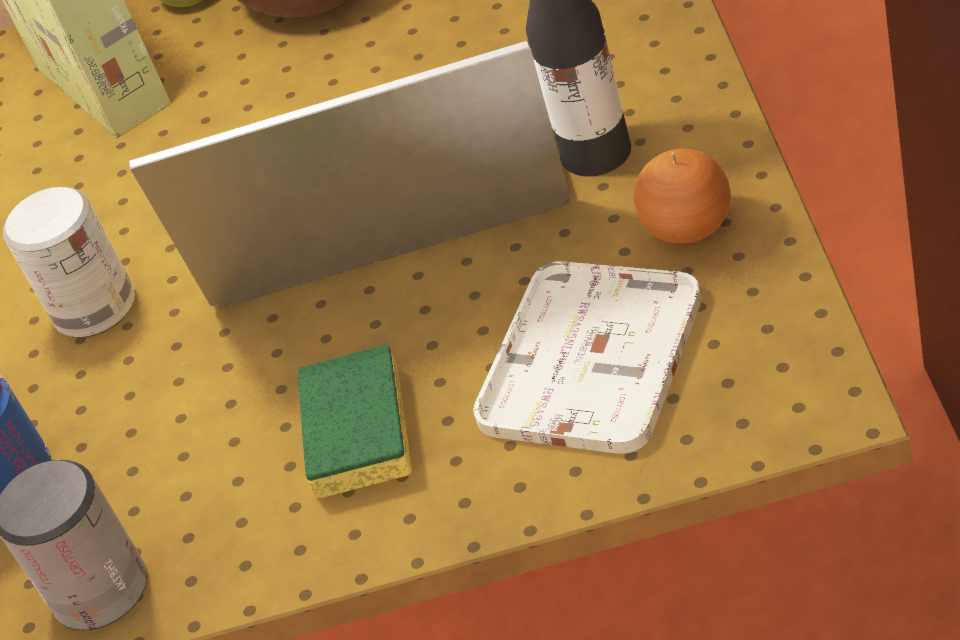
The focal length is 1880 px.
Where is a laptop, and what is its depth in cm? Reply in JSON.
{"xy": [359, 177], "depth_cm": 145.3}
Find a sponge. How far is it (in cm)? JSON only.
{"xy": [353, 422], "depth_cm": 138.8}
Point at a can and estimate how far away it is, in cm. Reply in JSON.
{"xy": [71, 544], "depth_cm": 128.1}
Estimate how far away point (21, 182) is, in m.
1.74
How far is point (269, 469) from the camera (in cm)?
141.4
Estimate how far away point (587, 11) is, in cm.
146.0
